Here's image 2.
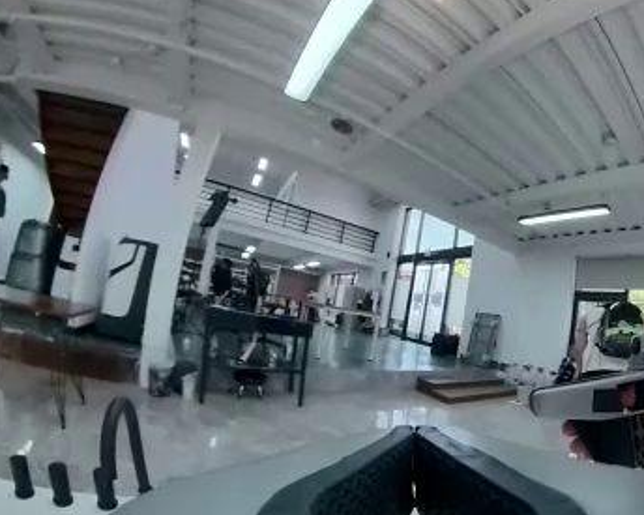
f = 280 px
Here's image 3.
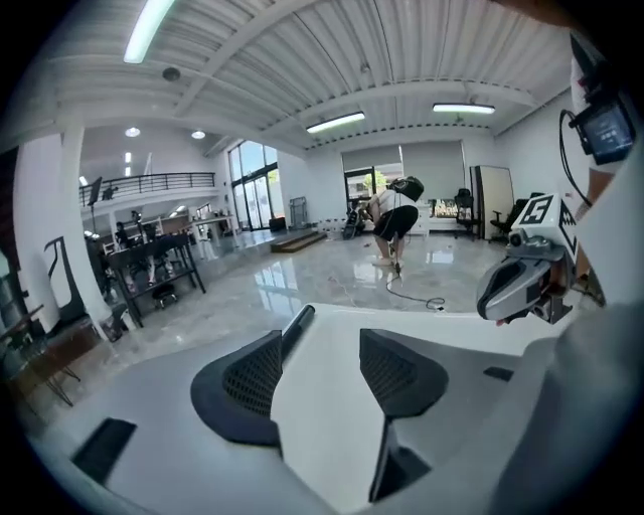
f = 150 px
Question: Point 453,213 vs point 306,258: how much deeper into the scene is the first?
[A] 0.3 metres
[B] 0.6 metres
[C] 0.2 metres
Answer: B

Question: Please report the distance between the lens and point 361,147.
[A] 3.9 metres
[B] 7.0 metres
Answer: A

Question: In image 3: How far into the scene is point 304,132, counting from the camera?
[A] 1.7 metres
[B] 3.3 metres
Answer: B

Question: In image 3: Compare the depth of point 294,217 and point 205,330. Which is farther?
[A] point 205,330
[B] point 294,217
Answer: B

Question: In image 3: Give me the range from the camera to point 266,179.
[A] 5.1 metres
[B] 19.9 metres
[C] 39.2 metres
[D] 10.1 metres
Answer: A

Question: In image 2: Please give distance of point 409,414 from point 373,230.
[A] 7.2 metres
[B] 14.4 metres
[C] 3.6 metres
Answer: C

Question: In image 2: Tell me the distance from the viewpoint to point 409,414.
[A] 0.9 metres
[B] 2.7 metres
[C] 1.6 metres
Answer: B

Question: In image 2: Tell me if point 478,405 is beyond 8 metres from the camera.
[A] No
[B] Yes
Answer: A

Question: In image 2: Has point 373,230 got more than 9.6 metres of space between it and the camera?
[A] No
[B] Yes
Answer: A

